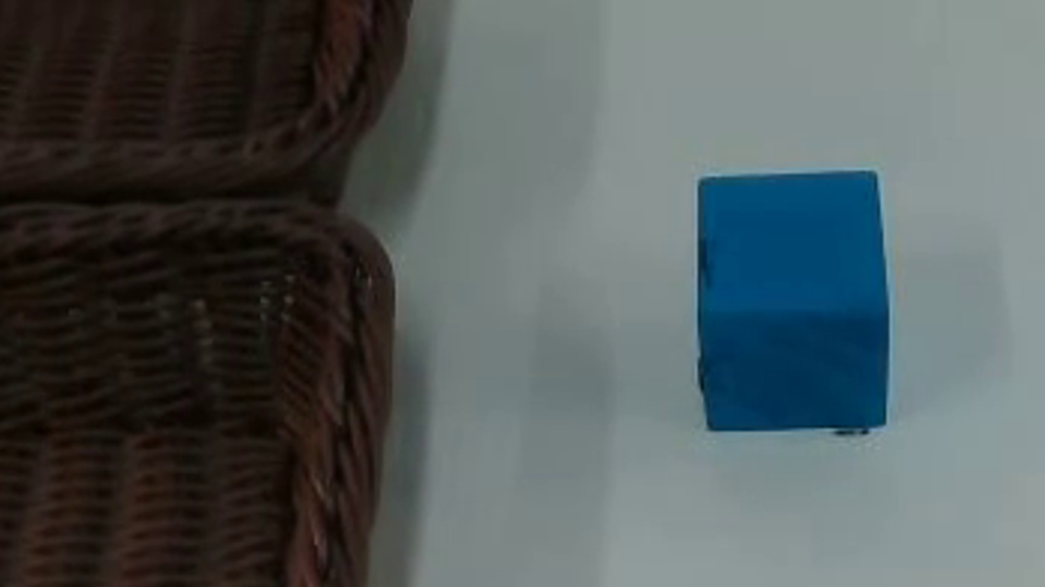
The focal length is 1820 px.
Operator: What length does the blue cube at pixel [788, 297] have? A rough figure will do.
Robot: Approx. 7 cm.
